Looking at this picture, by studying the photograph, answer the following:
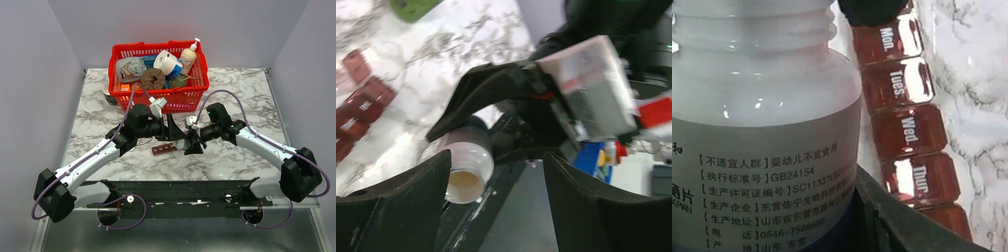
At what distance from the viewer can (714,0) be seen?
0.084 meters

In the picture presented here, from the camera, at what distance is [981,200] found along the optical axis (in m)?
0.281

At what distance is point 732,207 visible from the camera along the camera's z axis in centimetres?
9.2

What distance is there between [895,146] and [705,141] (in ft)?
0.611

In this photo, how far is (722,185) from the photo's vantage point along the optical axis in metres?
0.090

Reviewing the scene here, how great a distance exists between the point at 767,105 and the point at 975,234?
0.723ft

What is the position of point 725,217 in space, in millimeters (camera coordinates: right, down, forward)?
(-24, 19, 93)

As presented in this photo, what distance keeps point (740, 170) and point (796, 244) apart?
0.073 ft

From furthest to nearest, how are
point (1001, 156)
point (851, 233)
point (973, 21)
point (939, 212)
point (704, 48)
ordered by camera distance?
point (973, 21)
point (1001, 156)
point (939, 212)
point (851, 233)
point (704, 48)

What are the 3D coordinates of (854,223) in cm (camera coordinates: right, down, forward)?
(0.3, 2.5, 12.0)

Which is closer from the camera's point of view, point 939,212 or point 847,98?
point 847,98

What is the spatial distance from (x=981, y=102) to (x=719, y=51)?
9.27 inches

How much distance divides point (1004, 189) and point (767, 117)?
0.228 m

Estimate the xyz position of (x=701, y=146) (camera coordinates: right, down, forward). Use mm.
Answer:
(-27, 4, 88)

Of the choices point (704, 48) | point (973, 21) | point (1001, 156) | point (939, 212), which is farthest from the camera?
point (973, 21)

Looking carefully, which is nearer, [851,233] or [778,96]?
[778,96]

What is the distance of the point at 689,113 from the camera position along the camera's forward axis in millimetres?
87

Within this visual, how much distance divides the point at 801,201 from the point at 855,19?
0.041 m

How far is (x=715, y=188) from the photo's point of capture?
0.091 metres

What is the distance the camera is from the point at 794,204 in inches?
3.76

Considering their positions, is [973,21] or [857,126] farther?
[973,21]

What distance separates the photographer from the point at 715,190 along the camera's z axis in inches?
3.58

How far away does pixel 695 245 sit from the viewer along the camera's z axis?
9.8cm
